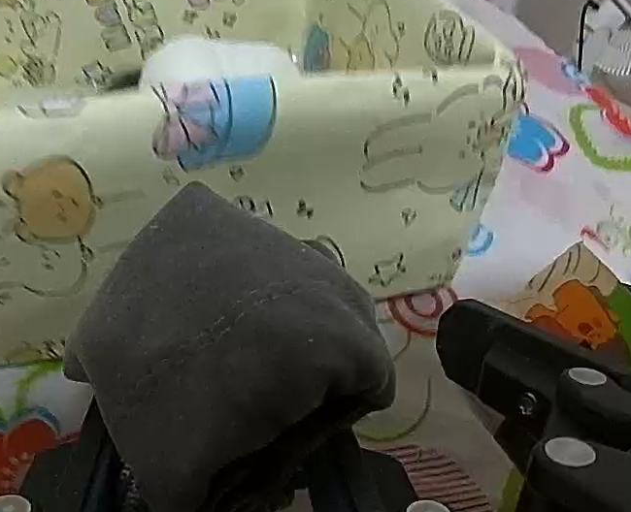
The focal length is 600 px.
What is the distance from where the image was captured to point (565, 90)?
1.220 ft

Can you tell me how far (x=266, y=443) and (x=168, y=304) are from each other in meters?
0.029

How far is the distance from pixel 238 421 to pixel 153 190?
71 mm

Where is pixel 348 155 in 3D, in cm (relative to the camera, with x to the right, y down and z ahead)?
(0.9, -2.6, 15.4)

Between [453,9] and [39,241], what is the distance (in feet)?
0.485

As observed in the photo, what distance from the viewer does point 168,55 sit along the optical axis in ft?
0.696

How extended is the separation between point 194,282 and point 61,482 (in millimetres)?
39

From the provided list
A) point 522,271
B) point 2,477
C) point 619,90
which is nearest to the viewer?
point 2,477

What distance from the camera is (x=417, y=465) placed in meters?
0.181

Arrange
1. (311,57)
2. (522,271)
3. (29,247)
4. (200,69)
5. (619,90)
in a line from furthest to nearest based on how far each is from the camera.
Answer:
(619,90)
(311,57)
(522,271)
(200,69)
(29,247)

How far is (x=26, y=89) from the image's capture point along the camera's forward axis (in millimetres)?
247

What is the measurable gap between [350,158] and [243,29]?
0.147 metres

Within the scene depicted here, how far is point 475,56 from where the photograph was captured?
175 mm

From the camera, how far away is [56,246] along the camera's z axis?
0.134m

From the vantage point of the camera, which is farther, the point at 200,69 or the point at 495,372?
the point at 200,69

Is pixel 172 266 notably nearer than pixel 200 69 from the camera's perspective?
Yes

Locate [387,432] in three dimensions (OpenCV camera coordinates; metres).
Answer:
(0.025, 0.057, 0.187)

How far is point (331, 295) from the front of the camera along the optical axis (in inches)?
3.78

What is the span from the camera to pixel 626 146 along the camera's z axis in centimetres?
33.9

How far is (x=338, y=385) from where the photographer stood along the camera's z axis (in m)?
0.087

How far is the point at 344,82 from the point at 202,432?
9.0 centimetres

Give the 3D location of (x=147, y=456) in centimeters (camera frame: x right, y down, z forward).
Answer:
(-2.4, 3.0, 8.2)

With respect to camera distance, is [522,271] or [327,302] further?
[522,271]
